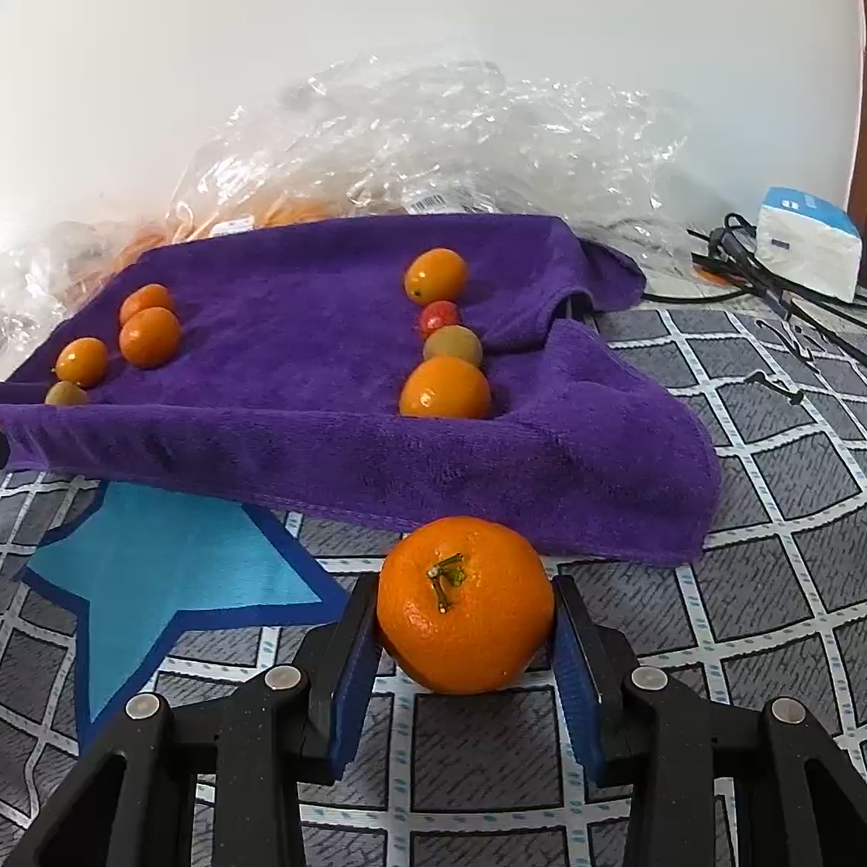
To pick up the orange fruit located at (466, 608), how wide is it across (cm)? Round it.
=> Approx. 4cm
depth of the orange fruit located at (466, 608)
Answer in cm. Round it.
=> Approx. 9cm
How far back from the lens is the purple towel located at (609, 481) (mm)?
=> Approx. 131mm
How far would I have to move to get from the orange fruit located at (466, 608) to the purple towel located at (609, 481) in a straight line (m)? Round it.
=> Approx. 0.06m
